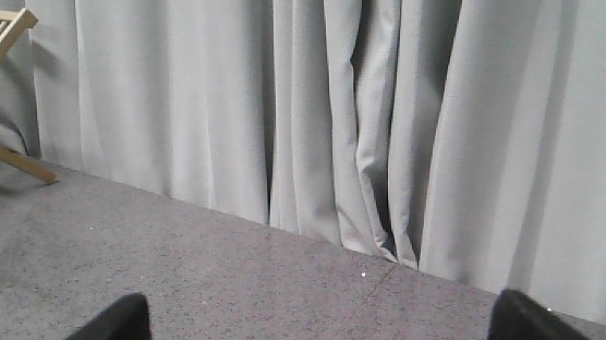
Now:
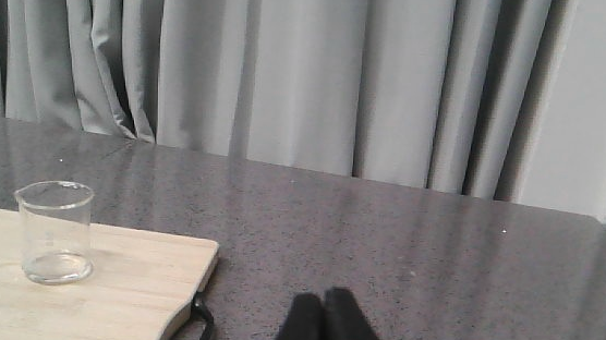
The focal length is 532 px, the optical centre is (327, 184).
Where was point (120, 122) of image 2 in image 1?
[381, 244]
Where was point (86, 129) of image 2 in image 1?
[345, 244]
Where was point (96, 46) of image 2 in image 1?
[360, 168]
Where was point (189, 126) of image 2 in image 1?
[458, 256]
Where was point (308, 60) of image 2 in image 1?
out of view
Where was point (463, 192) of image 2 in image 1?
out of view
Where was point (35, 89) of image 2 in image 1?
[298, 204]
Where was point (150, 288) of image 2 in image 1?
out of view
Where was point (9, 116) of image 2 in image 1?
[273, 224]
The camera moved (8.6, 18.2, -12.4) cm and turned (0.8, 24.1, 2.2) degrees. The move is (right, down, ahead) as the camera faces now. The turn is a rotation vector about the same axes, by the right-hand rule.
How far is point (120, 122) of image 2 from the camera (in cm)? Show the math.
Match in image 1: (381, 244)
Lens distortion: small
With the camera's turn undone = (381, 244) rotated by (-0.8, -24.1, -2.2) degrees = (154, 257)
Parallax in y = 257 - 122 = 135 px
Pixels from centre = 257 - 184 = 73 px
Depth = (focal length × move down - pixels from centre × move ahead) / parallax = (532 × 18.2 - 73 × (-12.4)) / 135 = (9682.4 - (-905.2)) / 135 = 10587.6 / 135 = 78.4 cm
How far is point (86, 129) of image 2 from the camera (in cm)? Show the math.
Match in image 1: (345, 244)
Lens distortion: small
With the camera's turn undone = (345, 244) rotated by (-0.8, -24.1, -2.2) degrees = (113, 260)
Parallax in y = 260 - 129 = 131 px
Pixels from centre = 260 - 184 = 76 px
Depth = (focal length × move down - pixels from centre × move ahead) / parallax = (532 × 18.2 - 76 × (-12.4)) / 131 = (9682.4 - (-942.4)) / 131 = 10624.8 / 131 = 81.1 cm
